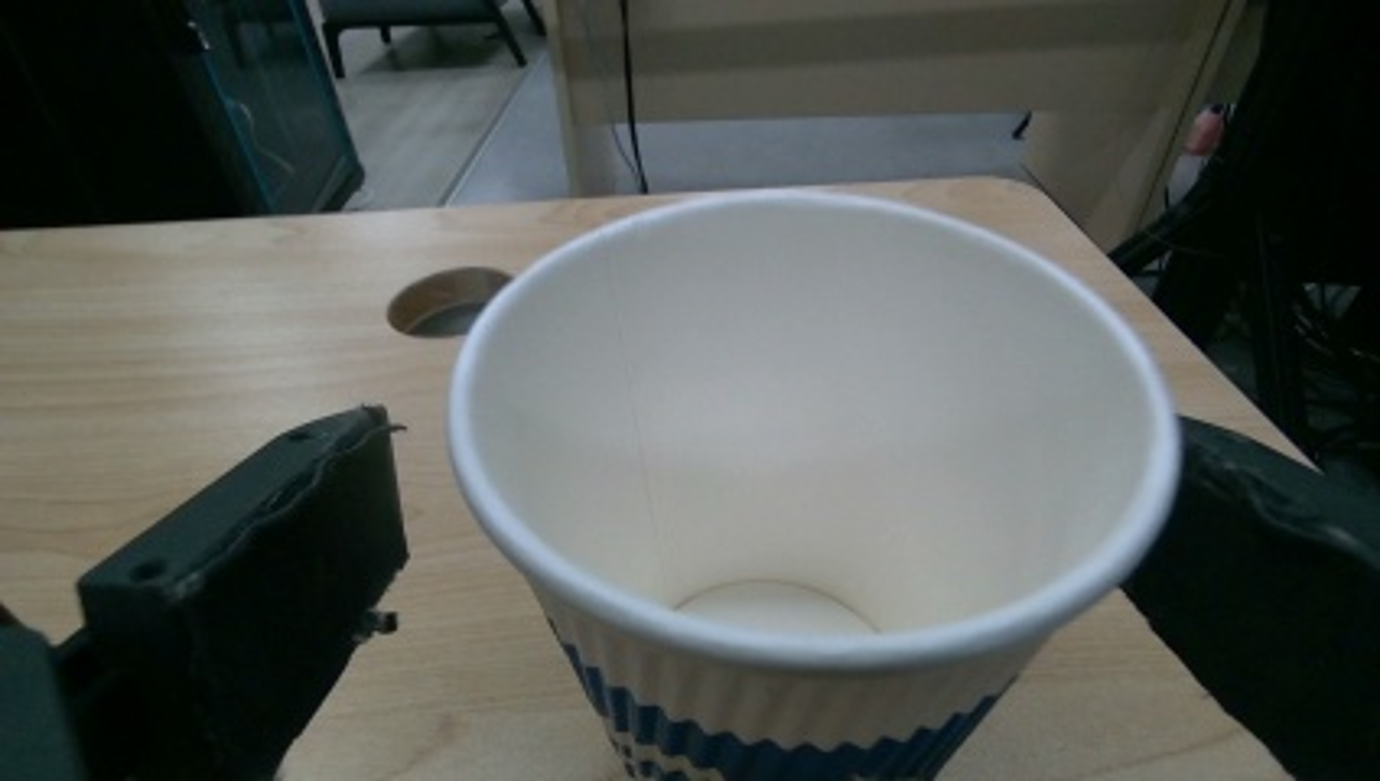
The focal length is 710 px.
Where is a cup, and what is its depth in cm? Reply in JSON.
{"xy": [818, 434], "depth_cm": 13.0}
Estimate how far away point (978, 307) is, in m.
0.102
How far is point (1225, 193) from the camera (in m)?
1.030
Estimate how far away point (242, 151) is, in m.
1.332
